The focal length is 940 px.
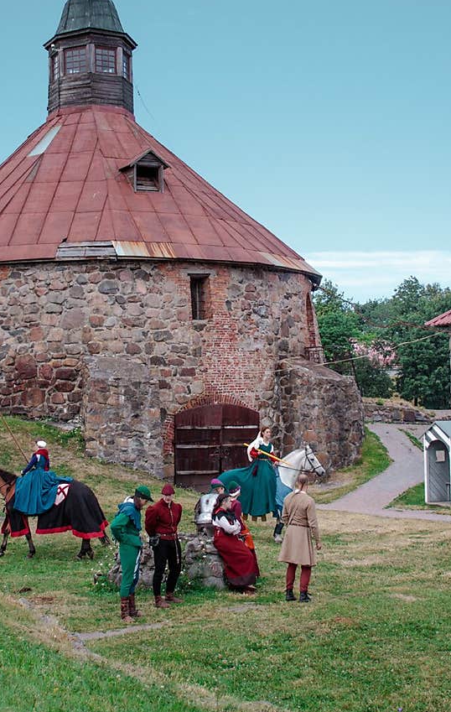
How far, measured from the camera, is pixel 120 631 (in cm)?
979

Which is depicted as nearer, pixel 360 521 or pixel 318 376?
pixel 360 521

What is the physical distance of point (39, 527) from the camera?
13997mm

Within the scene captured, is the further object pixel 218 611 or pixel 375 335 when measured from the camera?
pixel 375 335

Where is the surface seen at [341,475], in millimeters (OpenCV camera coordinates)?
(3131, 3209, 25280)

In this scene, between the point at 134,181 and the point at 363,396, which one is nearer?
the point at 134,181

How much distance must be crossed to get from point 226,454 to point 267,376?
2.62 metres

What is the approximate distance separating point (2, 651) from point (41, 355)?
56.9 ft

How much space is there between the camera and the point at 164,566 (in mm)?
11420

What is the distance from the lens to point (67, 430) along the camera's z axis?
2400 centimetres

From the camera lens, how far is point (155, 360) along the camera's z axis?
81.0 feet

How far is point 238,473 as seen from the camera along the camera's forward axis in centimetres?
1641

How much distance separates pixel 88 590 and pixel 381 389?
117ft

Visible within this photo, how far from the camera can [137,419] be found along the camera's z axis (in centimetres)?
2366

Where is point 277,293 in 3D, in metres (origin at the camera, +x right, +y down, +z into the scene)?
(1.51, -1.81, 26.91)

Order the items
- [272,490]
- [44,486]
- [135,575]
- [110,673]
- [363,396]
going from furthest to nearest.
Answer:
[363,396] → [272,490] → [44,486] → [135,575] → [110,673]

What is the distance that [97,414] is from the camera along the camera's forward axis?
76.9 feet

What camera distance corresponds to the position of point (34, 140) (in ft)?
98.0

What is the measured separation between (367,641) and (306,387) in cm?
1696

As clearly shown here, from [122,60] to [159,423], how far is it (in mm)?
13712

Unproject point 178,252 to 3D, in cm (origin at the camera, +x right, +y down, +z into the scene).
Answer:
(-124, -276, 2483)

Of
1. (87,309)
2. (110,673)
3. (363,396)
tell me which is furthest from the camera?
(363,396)

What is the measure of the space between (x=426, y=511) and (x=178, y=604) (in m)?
9.71
